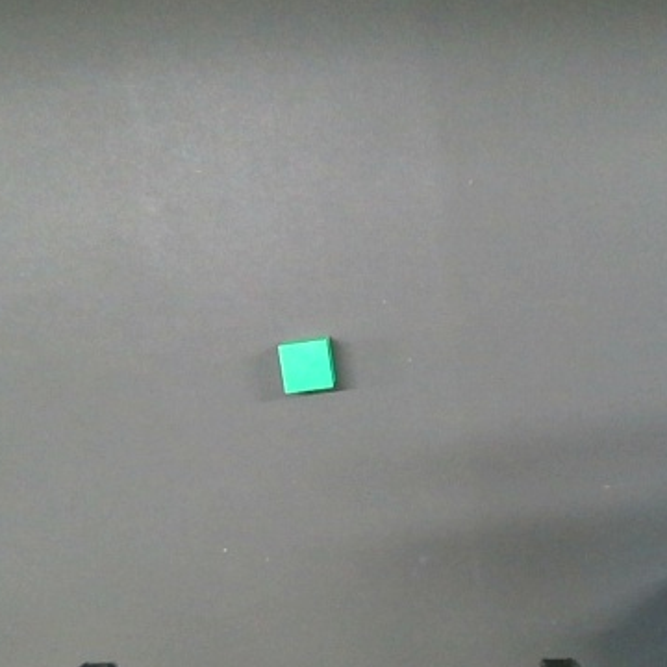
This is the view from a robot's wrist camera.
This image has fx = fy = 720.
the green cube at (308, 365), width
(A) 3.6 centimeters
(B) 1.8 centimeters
A
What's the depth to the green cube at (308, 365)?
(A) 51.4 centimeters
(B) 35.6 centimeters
A
